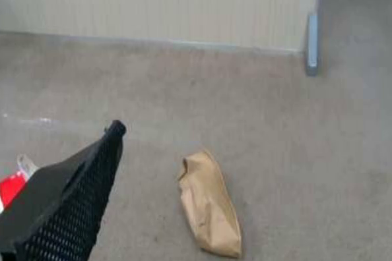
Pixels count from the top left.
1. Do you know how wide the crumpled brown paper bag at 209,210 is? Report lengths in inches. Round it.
3 in
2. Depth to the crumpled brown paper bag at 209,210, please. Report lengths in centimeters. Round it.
56 cm
